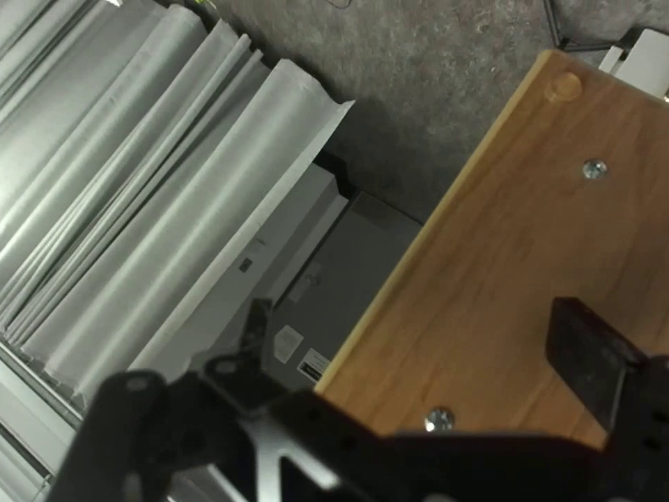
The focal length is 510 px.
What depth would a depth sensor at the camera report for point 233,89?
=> 10.8 ft
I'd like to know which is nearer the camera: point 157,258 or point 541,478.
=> point 541,478
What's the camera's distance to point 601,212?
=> 0.6 ft
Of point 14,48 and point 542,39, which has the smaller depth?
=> point 542,39
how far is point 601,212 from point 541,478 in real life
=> 0.4 ft
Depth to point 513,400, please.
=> 0.5 ft
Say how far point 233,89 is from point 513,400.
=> 11.1 ft
